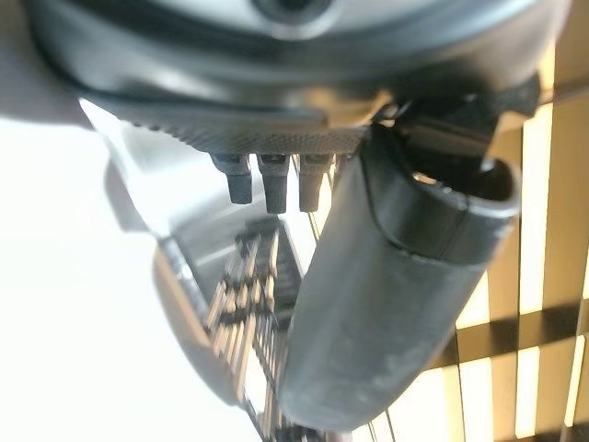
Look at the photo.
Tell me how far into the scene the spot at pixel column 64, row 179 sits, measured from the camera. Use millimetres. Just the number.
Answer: 75
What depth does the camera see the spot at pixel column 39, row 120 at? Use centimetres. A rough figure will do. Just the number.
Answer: 7
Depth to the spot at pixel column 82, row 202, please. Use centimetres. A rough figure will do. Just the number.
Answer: 8
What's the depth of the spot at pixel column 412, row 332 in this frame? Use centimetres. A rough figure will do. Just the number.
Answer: 6
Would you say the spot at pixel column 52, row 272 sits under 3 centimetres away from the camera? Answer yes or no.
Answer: no
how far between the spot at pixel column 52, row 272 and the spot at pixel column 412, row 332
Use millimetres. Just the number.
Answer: 89
